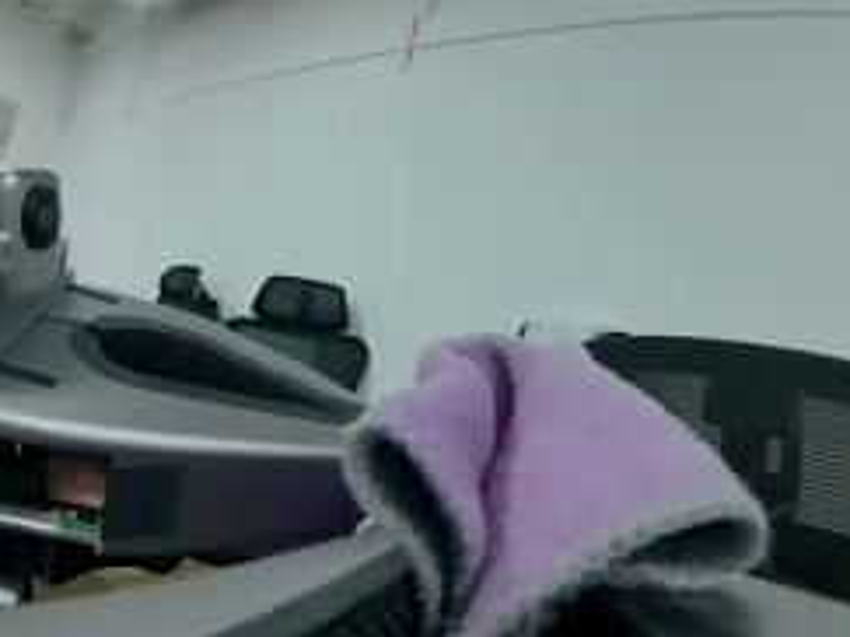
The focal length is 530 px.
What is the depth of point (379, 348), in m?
1.759
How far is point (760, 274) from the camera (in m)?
1.268
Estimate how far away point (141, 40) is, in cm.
322.6
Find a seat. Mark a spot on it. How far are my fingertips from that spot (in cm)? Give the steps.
Where the fingertips would meet: pixel (467, 517), depth ≈ 10.7 cm
Seat: pixel (299, 316), depth ≈ 177.1 cm
Forward = object depth - fingertip depth = 177.1 - 10.7 = 166.4 cm
Right of the fingertips ≈ -69.2 cm
Down from the fingertips ≈ 11.4 cm
Distance = √(forward² + right² + down²) = √(166.4² + (-69.2)² + 11.4²) = 180.6 cm
